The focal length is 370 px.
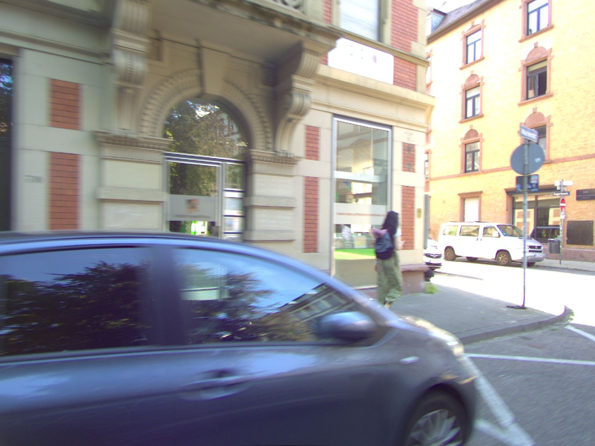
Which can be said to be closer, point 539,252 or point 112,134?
point 112,134

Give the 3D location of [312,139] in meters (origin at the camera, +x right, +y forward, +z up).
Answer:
(0.27, 6.85, 1.50)

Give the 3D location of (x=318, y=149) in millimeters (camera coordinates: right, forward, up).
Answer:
(399, 6912, 1336)

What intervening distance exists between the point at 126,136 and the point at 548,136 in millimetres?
20476

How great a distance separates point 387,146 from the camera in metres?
7.91

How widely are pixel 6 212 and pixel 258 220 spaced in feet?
11.4

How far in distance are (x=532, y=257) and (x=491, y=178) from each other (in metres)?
7.05

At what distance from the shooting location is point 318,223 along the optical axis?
6.95 meters

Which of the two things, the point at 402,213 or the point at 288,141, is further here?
the point at 402,213

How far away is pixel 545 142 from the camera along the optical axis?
62.4 feet

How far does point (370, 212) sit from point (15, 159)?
633 centimetres

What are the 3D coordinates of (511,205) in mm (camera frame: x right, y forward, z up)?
(12009, 20930, 948)

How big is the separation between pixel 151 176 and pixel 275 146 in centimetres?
209

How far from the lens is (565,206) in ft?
58.9

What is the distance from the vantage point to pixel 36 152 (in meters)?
4.59

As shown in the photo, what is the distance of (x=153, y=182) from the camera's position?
5.29 meters

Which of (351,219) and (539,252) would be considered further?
(539,252)

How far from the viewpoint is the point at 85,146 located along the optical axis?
16.0 feet

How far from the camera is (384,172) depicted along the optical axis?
795 cm

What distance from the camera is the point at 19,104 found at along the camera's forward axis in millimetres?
4494

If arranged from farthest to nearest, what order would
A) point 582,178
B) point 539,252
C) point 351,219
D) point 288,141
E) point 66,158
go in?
point 582,178 → point 539,252 → point 351,219 → point 288,141 → point 66,158

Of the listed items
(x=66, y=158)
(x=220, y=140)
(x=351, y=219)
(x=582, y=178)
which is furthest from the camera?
(x=582, y=178)

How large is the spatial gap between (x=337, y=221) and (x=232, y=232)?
6.97 ft
